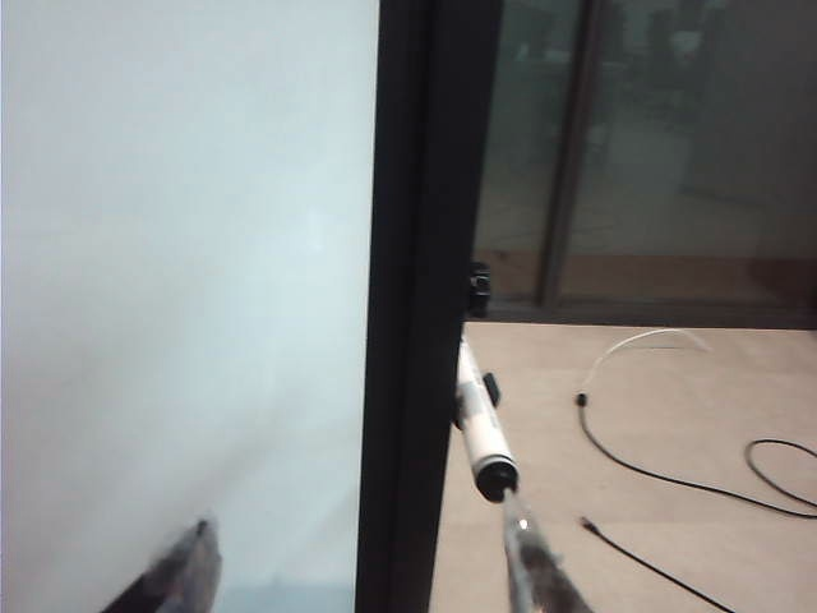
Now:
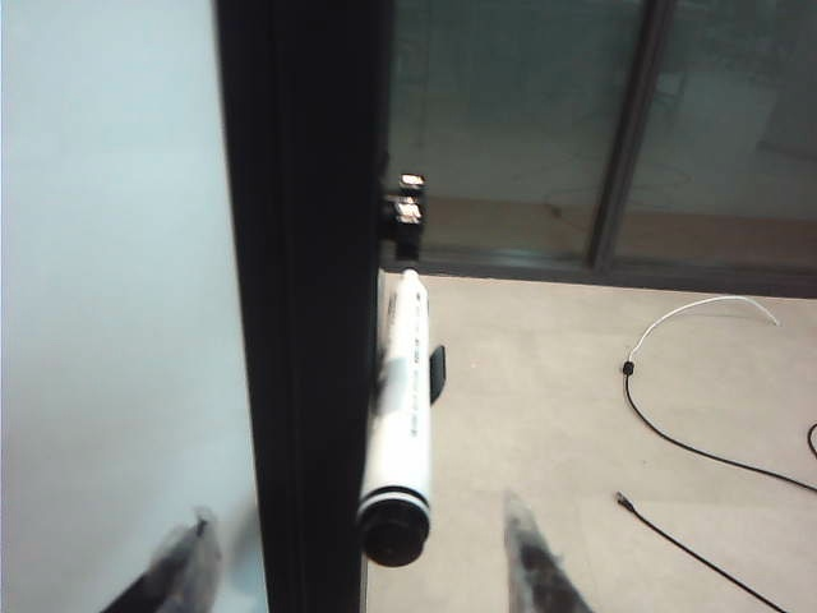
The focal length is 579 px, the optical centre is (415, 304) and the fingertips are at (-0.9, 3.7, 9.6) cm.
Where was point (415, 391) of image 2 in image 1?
[485, 401]
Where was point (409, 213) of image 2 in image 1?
[481, 287]
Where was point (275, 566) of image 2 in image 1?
[366, 548]
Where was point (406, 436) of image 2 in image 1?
[491, 427]
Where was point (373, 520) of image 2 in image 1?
[487, 474]
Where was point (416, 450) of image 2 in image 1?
[499, 435]
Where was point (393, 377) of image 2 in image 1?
[469, 393]
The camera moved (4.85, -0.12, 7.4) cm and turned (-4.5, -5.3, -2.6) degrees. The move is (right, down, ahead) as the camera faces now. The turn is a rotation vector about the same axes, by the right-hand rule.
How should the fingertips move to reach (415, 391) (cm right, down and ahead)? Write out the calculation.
Match in image 1: (485, 401)
Lens distortion: small
Without the rotation = (485, 401) rotated by (4.5, 5.3, 2.6) degrees = (536, 360)
Shift in x = 536 - 415 = 121 px
Pixels from centre = 536 - 415 = 121 px
Depth = (focal length * move right - pixels from centre * move ahead) / shift = (579 * 4.85 - 121 * 7.4) / 121 = (2808.15 - 895.4) / 121 = 1912.75 / 121 = 15.8 cm
Right of the camera = (x - centre x) * depth / focal length = (415 - 415) * 15.8 / 579 = 0.0 cm
Down from the camera = (y - centre y) * depth / focal length = (391 - 304) * 15.8 / 579 = 2.4 cm
From the fingertips = (right, down, depth) - fingertips = (0.0, 2.4, 15.8) - (-0.9, 3.7, 9.6) = (0.9, -1.3, 6.2) cm
Is that point where the fingertips would close? no
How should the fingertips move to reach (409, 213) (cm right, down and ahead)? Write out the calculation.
Match in image 1: (481, 287)
Lens distortion: small
Without the rotation = (481, 287) rotated by (4.5, 5.3, 2.6) degrees = (538, 245)
Shift in x = 538 - 409 = 129 px
Pixels from centre = 538 - 415 = 123 px
Depth = (focal length * move right - pixels from centre * move ahead) / shift = (579 * 4.85 - 123 * 7.4) / 129 = (2808.15 - 910.2) / 129 = 1897.95 / 129 = 14.7 cm
Right of the camera = (x - centre x) * depth / focal length = (409 - 415) * 14.7 / 579 = -0.2 cm
Down from the camera = (y - centre y) * depth / focal length = (213 - 304) * 14.7 / 579 = -2.3 cm
From the fingertips = (right, down, depth) - fingertips = (-0.2, -2.3, 14.7) - (-0.9, 3.7, 9.6) = (0.7, -6.0, 5.1) cm
Is that point where the fingertips would close? no
